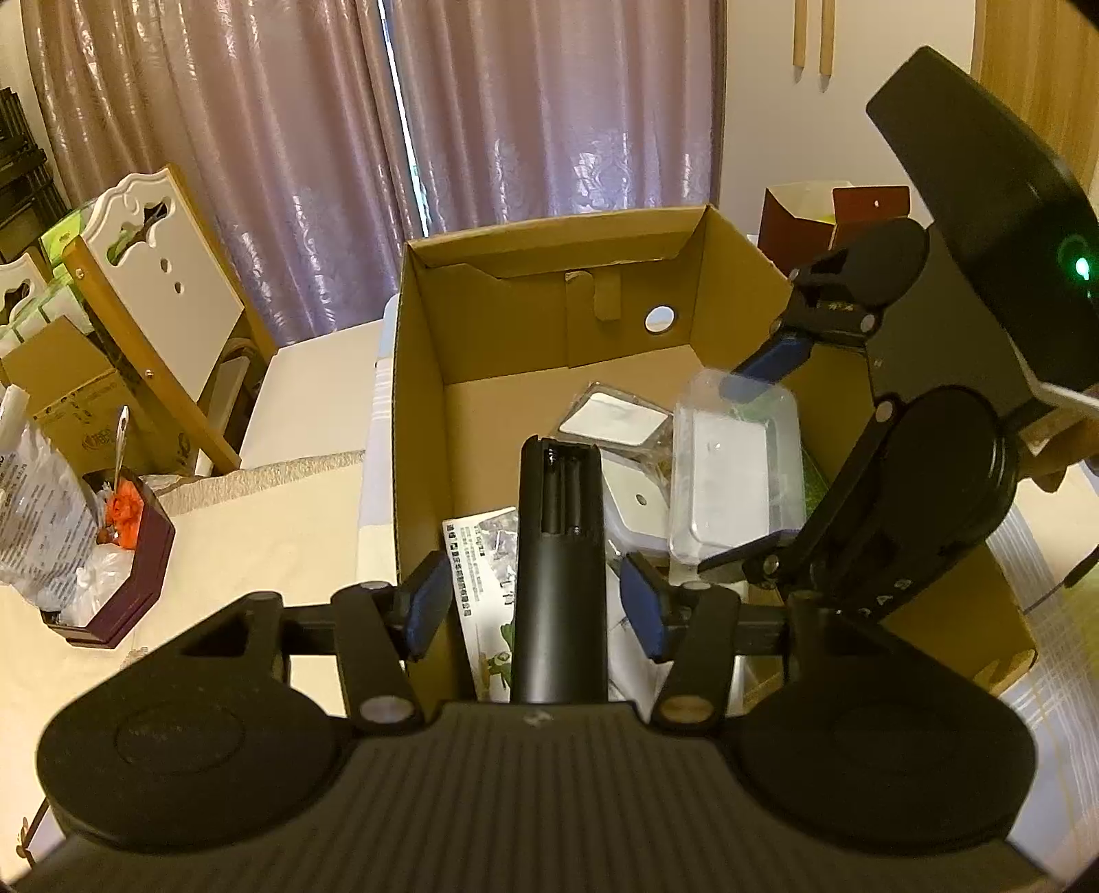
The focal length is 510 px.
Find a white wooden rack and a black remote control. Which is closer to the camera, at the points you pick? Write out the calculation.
White wooden rack: pixel (159, 275), depth ≈ 65.2 cm
Black remote control: pixel (560, 550), depth ≈ 21.0 cm
Depths: 21.0 < 65.2
Closer to the camera: black remote control
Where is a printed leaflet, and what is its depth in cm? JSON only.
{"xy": [481, 550], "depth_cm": 23.4}
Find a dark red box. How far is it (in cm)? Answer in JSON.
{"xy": [825, 213], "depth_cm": 26.4}
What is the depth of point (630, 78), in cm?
102.6
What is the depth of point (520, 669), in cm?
18.2
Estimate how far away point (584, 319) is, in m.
0.361
